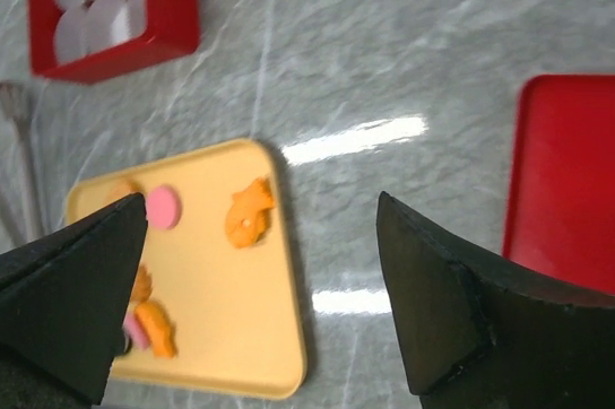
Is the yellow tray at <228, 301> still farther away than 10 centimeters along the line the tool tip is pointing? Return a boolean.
false

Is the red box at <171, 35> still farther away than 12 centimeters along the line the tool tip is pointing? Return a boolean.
true

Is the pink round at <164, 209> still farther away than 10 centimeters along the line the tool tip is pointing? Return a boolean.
true

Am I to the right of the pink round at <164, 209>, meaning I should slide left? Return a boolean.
true

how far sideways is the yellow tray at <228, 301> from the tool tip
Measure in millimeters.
left: 37 millimeters

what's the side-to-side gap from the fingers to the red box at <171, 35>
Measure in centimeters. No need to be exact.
left: 9 centimeters

